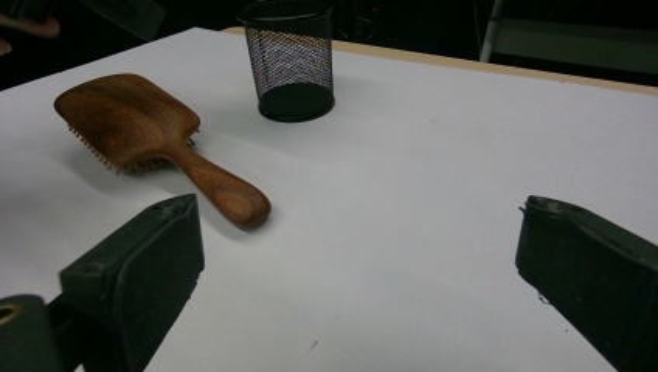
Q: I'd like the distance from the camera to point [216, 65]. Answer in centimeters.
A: about 47.0 cm
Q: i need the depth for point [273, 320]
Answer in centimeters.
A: about 17.8 cm
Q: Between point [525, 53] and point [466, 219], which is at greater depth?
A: point [525, 53]
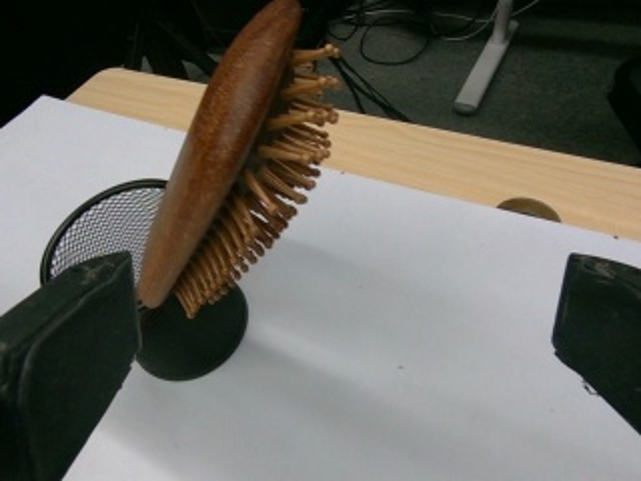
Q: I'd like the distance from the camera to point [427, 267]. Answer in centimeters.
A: about 30.1 cm
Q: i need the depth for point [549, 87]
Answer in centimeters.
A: about 132.8 cm
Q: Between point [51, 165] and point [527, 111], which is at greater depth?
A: point [527, 111]
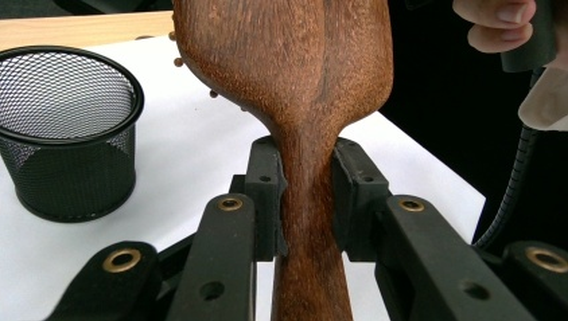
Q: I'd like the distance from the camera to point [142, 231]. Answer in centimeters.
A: about 24.0 cm
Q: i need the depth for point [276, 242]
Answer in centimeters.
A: about 8.7 cm
